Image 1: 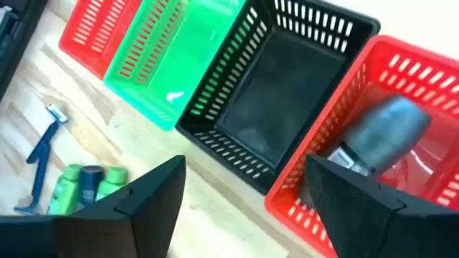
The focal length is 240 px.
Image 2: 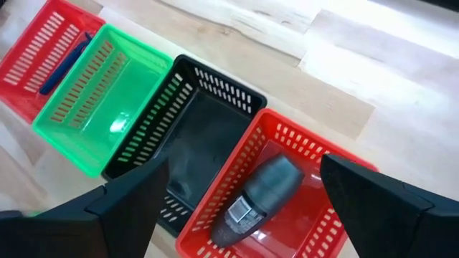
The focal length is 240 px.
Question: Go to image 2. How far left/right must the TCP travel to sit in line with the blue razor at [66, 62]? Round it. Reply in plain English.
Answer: Should be 25 cm to the left.

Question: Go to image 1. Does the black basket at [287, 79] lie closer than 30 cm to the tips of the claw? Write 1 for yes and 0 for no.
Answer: 1

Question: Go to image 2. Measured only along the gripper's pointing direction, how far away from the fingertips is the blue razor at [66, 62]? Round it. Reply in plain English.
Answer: 26 cm or so.

